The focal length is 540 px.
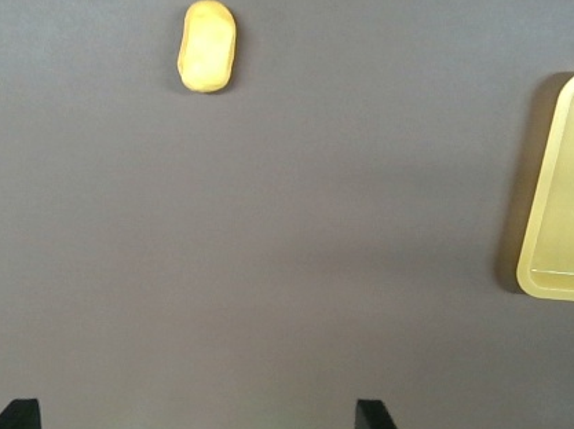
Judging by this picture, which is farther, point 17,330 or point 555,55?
point 17,330

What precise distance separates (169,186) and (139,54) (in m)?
0.15

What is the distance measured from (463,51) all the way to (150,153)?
1.197 feet

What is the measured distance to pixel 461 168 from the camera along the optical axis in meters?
0.64

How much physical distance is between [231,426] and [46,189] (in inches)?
15.40

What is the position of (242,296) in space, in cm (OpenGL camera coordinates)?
(-5.6, -10.2, -65.8)

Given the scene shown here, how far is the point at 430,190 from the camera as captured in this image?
639 mm

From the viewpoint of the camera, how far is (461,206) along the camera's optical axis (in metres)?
0.65

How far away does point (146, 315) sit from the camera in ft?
2.16

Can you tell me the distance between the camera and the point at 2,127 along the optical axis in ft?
1.96

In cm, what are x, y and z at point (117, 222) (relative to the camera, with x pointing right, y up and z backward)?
(-20.6, -0.9, -63.0)

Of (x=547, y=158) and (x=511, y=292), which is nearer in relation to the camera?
(x=547, y=158)

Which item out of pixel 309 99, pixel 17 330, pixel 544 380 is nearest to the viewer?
pixel 309 99

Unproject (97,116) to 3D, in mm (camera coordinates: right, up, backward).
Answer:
(-220, 114, -601)

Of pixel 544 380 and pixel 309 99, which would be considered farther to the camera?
pixel 544 380

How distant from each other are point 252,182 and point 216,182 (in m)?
0.04

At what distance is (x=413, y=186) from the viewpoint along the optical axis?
2.092 ft

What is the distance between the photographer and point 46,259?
636mm

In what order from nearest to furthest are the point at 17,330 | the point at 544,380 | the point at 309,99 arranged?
the point at 309,99, the point at 17,330, the point at 544,380

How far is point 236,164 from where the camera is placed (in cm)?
62.2

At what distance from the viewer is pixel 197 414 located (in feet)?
2.28

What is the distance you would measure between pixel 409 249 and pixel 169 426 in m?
0.39

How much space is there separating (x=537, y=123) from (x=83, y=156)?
0.52m
